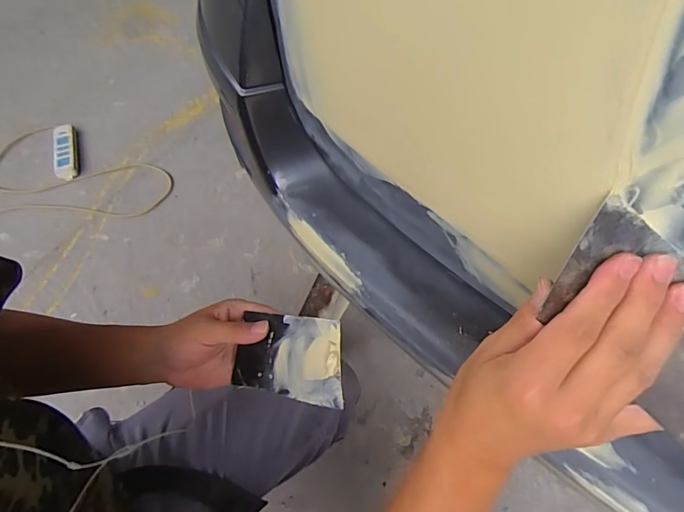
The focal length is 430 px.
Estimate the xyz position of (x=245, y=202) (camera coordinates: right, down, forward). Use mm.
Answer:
(-257, -144, 1149)

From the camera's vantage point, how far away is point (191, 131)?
1.258m

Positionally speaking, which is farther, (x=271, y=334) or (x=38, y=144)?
(x=38, y=144)

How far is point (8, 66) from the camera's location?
1.407 meters

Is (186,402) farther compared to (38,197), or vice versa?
(38,197)

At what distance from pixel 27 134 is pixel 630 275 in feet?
5.099

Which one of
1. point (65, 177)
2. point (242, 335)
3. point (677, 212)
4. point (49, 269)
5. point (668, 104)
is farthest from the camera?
point (65, 177)

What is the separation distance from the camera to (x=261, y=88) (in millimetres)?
396

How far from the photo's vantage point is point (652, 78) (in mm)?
179

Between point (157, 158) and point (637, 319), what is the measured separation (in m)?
1.255

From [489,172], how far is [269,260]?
0.839m

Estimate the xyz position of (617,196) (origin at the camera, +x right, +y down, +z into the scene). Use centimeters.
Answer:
(14.1, -3.0, 22.0)

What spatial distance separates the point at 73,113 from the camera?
1.370 metres

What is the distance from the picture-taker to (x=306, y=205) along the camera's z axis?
453mm

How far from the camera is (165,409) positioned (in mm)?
596

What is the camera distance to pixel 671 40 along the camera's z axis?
16.8cm

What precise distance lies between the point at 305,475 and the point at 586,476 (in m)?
0.620

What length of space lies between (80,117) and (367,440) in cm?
129.8

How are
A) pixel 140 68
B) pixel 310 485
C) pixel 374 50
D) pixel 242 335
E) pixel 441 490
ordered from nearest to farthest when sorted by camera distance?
pixel 441 490, pixel 374 50, pixel 242 335, pixel 310 485, pixel 140 68

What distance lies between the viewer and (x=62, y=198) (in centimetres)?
115.3

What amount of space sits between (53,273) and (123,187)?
11.14 inches

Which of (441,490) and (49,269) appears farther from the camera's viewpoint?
(49,269)

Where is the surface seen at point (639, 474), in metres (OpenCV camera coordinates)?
(0.233, 0.171, 0.338)
